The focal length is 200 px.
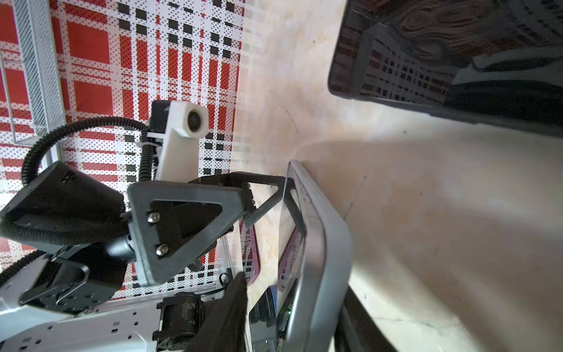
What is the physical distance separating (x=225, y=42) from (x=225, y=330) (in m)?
0.651

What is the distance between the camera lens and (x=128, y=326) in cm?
34.7

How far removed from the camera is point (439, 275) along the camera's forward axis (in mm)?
86

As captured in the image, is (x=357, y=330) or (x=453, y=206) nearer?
(x=357, y=330)

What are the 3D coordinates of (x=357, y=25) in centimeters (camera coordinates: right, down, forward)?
(4.6, -8.7, 12.5)

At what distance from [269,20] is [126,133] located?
48.1 cm

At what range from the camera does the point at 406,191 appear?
0.100 meters

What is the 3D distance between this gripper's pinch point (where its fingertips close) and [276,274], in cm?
17.3

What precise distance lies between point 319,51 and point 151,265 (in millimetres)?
204

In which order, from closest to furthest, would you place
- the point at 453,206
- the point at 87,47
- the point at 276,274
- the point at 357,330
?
the point at 357,330
the point at 453,206
the point at 276,274
the point at 87,47

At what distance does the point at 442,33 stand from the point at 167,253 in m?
0.187

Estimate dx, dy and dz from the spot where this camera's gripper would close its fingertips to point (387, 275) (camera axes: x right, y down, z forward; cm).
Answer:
(5.8, 0.4, 1.5)

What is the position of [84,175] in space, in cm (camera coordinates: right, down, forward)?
(-18.9, 0.4, 18.5)

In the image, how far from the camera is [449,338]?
82 mm

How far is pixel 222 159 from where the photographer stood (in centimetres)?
65.7

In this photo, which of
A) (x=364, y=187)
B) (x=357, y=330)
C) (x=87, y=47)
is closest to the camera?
(x=357, y=330)

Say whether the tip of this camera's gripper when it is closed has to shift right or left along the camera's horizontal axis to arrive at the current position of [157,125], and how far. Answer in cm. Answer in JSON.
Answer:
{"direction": "left", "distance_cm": 12.5}

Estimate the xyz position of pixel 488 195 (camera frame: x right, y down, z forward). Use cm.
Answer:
(7.5, 0.8, 7.2)

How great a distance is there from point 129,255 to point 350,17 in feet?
0.937

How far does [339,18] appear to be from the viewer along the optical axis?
15.4 cm

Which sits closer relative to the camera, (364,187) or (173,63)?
(364,187)

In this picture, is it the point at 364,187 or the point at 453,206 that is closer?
the point at 453,206

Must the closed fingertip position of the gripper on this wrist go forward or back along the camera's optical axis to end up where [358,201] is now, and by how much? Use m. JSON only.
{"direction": "forward", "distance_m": 0.035}

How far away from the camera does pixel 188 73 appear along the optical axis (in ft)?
1.800

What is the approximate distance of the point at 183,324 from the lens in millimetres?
368

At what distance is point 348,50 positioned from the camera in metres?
0.132

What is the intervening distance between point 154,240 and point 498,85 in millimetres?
184
